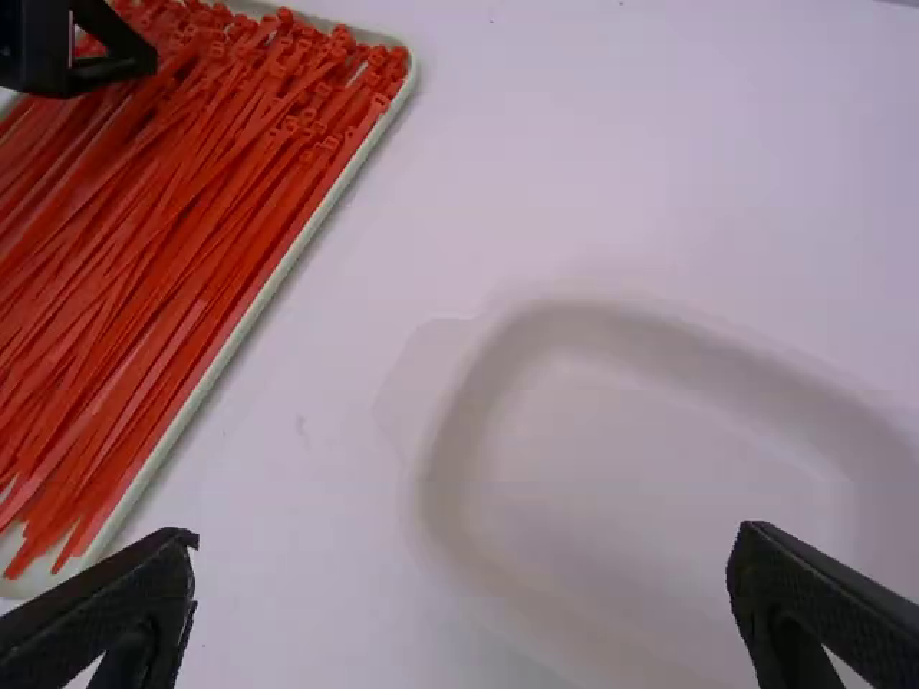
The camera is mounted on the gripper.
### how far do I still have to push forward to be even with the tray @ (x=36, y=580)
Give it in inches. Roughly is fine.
About 5in

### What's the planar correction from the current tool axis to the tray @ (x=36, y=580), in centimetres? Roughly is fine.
Left 20cm, down 14cm

